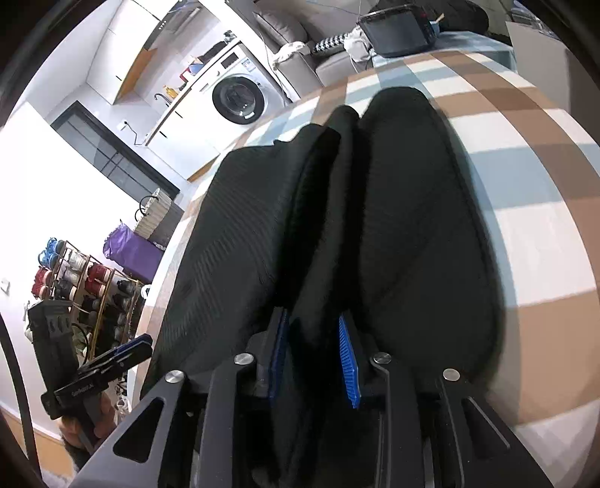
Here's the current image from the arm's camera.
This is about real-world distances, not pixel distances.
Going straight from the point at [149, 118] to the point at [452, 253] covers 12 feet.
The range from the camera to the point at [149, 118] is 7 feet.
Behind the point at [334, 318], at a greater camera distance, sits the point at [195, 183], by 8 feet.
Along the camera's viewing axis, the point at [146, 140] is 7 feet out.
